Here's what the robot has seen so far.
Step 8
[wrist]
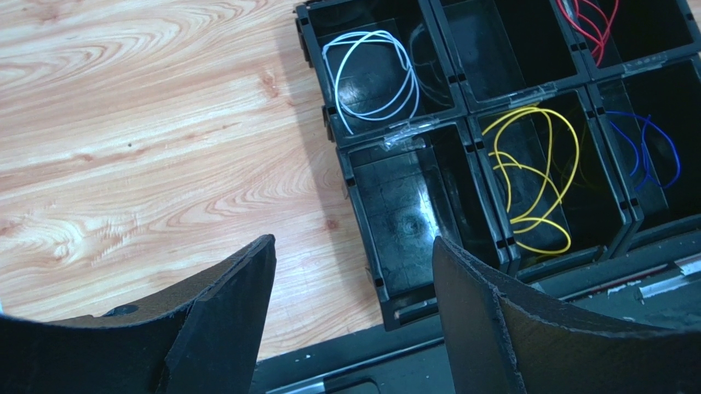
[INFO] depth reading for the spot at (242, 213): 14.9 inches.
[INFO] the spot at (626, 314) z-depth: 15.4 inches.
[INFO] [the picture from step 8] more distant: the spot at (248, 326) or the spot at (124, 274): The spot at (124, 274).
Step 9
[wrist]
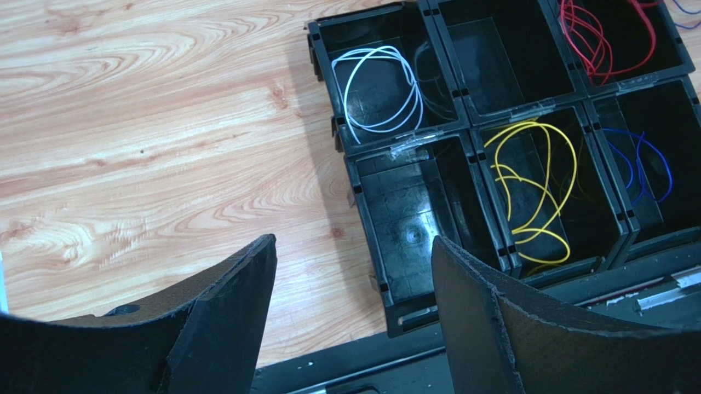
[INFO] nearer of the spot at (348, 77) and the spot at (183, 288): The spot at (183, 288).
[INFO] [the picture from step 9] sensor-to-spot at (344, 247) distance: 15.3 inches.
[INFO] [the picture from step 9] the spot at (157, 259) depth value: 14.8 inches.
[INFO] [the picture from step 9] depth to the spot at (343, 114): 12.7 inches.
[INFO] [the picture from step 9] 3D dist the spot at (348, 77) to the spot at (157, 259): 11.5 inches.
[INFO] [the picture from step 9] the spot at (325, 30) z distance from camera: 15.0 inches.
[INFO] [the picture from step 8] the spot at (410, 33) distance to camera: 14.7 inches.
